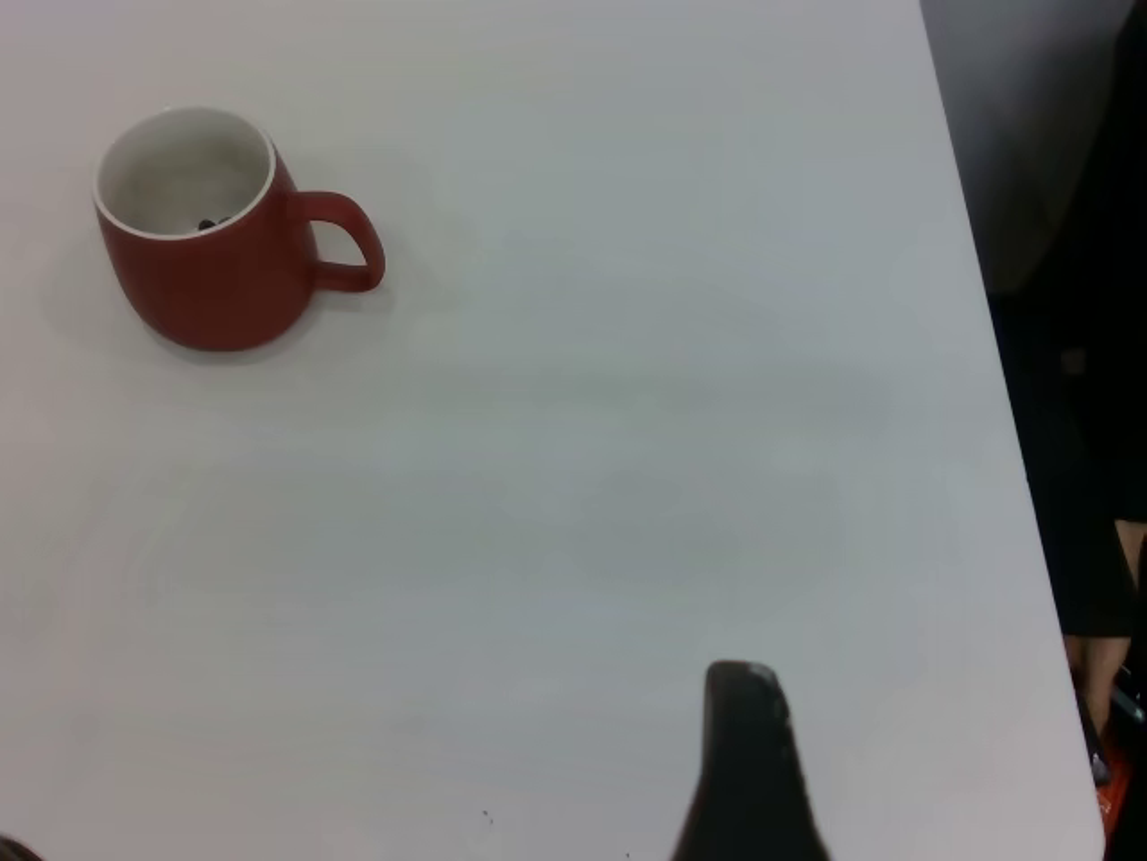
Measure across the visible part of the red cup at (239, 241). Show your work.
Real span ≈ 11.4 cm
Opposite edges: (171, 110), (285, 330)
Span in pixels = √((285 − 171)² + (330 − 110)²) = 248 px
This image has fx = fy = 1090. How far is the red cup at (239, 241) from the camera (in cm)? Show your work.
Depth = focal length × real span ÷ span in pixels = 1090 × 11.4 ÷ 248 = 50.1 cm
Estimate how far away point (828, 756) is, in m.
0.458
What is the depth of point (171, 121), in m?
0.522
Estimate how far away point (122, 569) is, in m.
0.486
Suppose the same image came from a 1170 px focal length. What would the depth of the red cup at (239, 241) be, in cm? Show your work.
Depth = focal length × real span ÷ span in pixels = 1170 × 11.4 ÷ 248 = 53.8 cm
